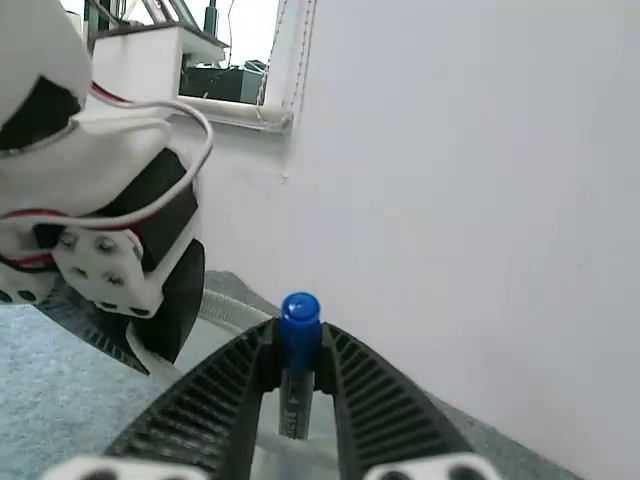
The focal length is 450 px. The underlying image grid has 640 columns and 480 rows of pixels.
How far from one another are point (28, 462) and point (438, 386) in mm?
374

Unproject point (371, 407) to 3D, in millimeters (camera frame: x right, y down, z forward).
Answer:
(9, 34, 93)

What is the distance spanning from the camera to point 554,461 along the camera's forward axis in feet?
1.37

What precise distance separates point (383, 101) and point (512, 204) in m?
0.19

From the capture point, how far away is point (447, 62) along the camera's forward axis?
45.6 cm

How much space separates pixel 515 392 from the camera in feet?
1.43

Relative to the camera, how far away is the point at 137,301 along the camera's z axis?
0.429ft

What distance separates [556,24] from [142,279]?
0.41 meters

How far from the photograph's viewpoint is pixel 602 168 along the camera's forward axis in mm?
373

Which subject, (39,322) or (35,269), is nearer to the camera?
(35,269)

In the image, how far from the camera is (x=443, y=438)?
0.08 metres

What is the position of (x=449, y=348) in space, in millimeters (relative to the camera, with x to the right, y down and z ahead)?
(126, 114, 476)

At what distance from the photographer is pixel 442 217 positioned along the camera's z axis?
1.539ft

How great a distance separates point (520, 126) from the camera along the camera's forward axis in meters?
0.41

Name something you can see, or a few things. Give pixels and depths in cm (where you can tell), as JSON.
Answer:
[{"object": "blue-capped pen", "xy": [301, 311], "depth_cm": 12.1}, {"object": "window", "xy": [231, 41]}]

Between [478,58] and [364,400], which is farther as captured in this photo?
[478,58]
